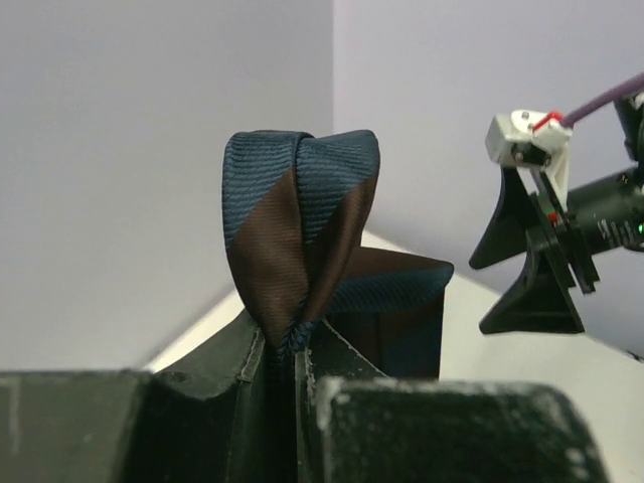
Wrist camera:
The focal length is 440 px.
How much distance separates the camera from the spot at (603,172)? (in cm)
66.2

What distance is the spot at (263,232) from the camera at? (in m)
0.095

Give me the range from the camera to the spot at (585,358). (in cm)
74.3

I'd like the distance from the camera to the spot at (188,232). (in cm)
70.3

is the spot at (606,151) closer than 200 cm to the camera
Yes

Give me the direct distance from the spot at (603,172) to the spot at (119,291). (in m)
0.743

